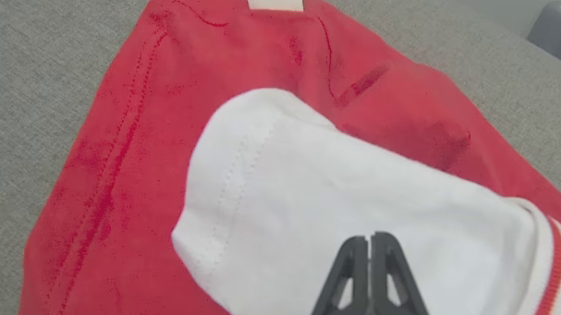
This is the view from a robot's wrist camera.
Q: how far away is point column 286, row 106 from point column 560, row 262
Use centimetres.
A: About 8.4 cm, straight-line.
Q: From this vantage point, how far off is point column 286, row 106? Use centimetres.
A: Roughly 13.5 cm from the viewpoint.
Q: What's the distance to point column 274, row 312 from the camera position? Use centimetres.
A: 12.4 cm from the camera.
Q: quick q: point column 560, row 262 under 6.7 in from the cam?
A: Yes
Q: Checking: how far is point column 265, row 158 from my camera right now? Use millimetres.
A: About 128 mm.
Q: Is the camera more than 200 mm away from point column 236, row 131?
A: No
